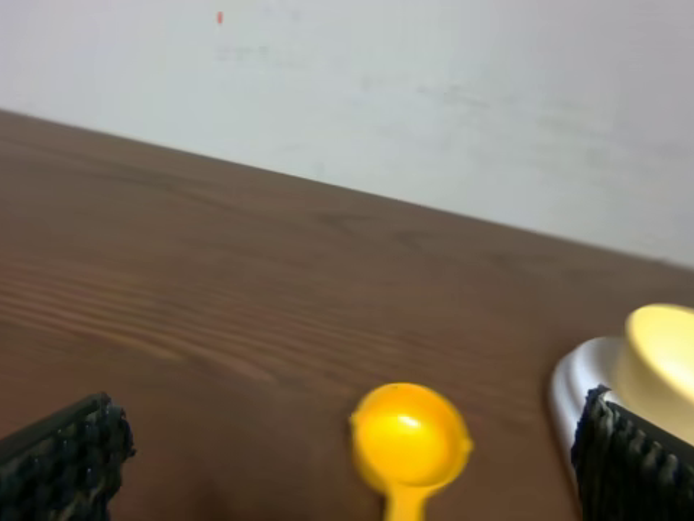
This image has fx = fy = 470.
spatial distance the point at column 221, row 103 to the point at column 62, row 129 (inches)	7.9
depth of the point at column 405, row 75 (inches)	21.3
the point at column 667, row 277 distance to camera (inches)	23.2
farther one between the point at column 221, row 103 and the point at column 545, row 324	point at column 221, row 103
Euclidean the point at column 405, row 75–the point at column 28, row 38 (inches)	17.4
the point at column 431, row 152 distance to camera (inches)	22.9
